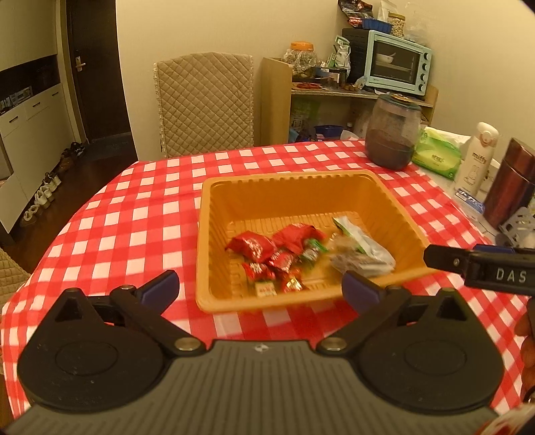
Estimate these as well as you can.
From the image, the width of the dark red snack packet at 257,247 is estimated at 33 millimetres.
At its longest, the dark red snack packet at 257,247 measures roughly 55 millimetres.
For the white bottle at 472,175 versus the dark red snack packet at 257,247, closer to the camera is the dark red snack packet.
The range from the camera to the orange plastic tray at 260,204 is 380 millimetres.
